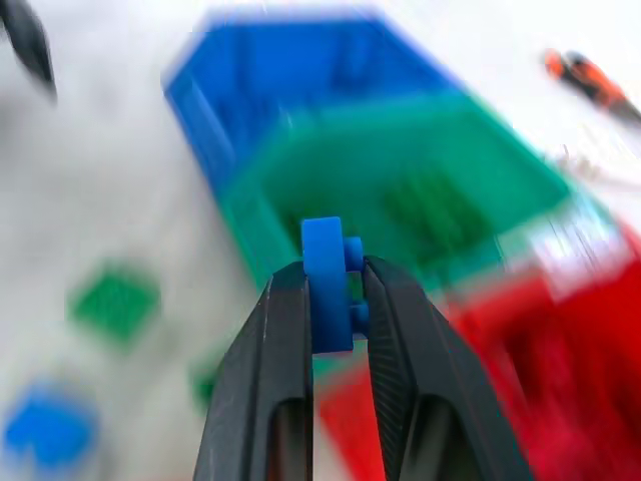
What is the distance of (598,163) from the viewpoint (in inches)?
16.81

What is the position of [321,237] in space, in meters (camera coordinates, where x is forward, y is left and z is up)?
(0.095, -0.001, 0.000)

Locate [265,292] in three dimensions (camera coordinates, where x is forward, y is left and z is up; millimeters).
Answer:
(79, 10, -10)

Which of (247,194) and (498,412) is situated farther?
(247,194)

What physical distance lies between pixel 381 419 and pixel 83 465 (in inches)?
6.21

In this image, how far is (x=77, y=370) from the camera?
0.196 meters

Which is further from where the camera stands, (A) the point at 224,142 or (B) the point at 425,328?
(A) the point at 224,142

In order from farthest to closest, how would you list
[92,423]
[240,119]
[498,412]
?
[240,119], [92,423], [498,412]

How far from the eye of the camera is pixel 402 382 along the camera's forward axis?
61 mm

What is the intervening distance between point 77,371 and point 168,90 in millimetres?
193

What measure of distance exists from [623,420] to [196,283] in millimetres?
261

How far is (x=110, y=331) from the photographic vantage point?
0.684 ft

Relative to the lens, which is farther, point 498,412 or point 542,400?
point 542,400

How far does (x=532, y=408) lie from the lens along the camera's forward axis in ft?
0.723

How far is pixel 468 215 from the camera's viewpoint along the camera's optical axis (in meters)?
0.251

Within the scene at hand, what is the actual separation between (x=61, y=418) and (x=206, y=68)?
224 mm

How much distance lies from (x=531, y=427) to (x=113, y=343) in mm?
230

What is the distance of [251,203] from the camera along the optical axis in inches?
7.91

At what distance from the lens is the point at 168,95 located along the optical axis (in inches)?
11.12

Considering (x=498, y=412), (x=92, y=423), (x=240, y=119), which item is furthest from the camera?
(x=240, y=119)

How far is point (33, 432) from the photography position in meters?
0.167

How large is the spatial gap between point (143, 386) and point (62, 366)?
0.042 m

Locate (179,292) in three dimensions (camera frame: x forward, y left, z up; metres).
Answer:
(0.228, 0.078, -0.030)
